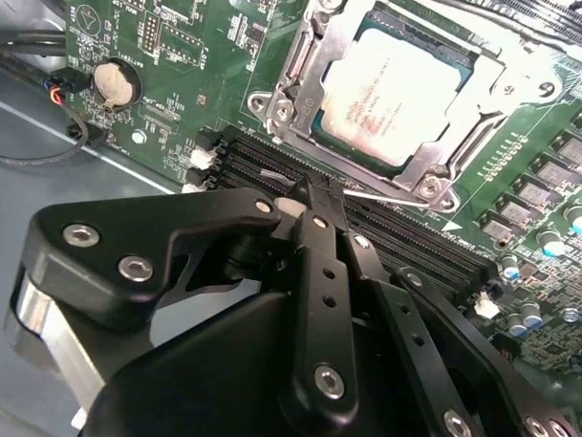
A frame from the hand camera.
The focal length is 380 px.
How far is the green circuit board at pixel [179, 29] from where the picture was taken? 15.7 cm
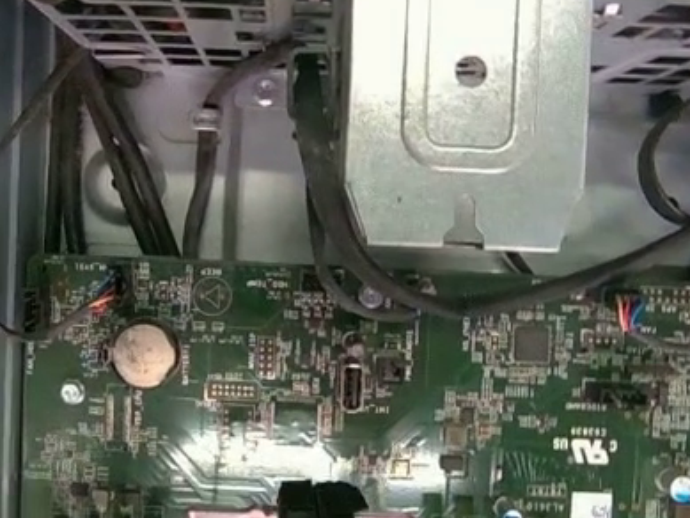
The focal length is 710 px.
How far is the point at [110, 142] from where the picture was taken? 22.4 cm
